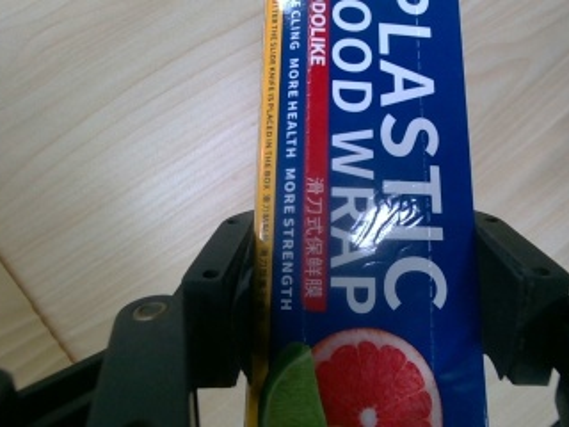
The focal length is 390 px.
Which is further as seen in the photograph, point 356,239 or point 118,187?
point 118,187

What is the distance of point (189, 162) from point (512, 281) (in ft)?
0.69

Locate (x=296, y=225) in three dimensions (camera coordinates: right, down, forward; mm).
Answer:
(3, 3, 90)

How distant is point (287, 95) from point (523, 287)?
0.07 m

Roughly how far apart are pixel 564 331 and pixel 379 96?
68mm

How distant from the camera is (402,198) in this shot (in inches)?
3.59

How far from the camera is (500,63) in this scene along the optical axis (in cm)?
26.2

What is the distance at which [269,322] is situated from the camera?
3.34 inches

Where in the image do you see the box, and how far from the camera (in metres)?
(379, 152), 0.094 metres

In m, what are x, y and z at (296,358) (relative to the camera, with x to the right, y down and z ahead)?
(0.002, 0.029, 0.078)

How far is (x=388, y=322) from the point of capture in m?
0.08

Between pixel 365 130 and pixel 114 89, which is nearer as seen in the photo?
pixel 365 130

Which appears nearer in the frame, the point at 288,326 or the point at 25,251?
the point at 288,326

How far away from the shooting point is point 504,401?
0.27m

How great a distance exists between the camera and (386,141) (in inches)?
3.73

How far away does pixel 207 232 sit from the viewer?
25.3cm

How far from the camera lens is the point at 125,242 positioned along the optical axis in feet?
0.82
